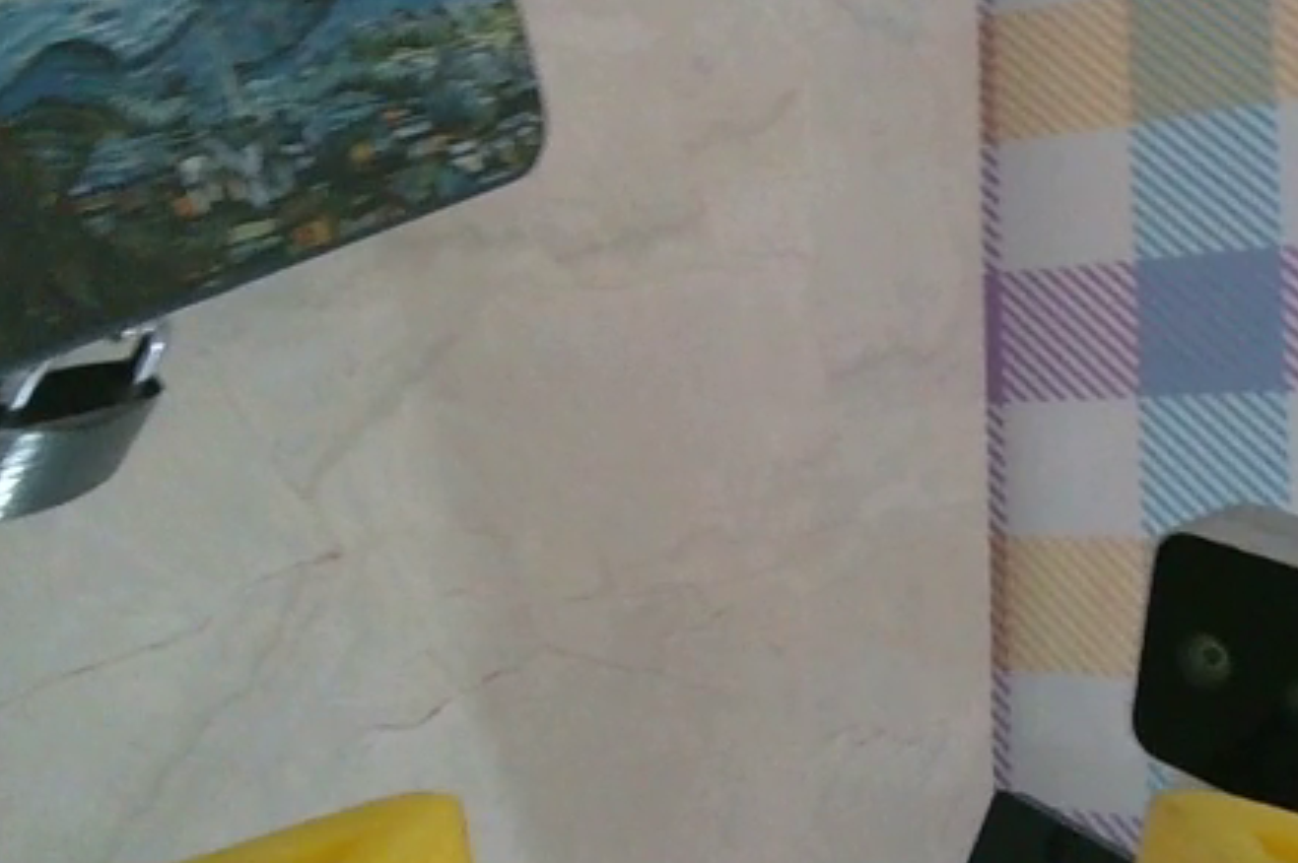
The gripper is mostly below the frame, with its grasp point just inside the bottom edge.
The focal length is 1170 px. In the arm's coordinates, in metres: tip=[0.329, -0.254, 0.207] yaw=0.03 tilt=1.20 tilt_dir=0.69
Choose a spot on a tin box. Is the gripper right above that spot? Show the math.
Tin box: pixel (164, 31)
Going straight down, the gripper lands: left of the image
Error right in the image ≈ 0.011 m
Error up in the image ≈ 0.102 m
Image right, in the arm's axes = (cos(yaw), sin(yaw)) = (cos(0.03), sin(0.03)) = (1.000, 0.030)
Image up, in the arm's axes = (-sin(yaw), cos(yaw)) = (-0.030, 1.000)
Move = error right × image right + error up × image up = 0.011 × (1.000, 0.030) + 0.102 × (-0.030, 1.000) = (0.008, 0.102) m
New position = tip + move = (0.329, -0.254) + (0.008, 0.102) = (0.337, -0.152) m
Length of the move = √(0.008² + 0.102²) = 0.102 m
Lined up (within 0.02 m)? 0.102 ≥ 0.02, so no
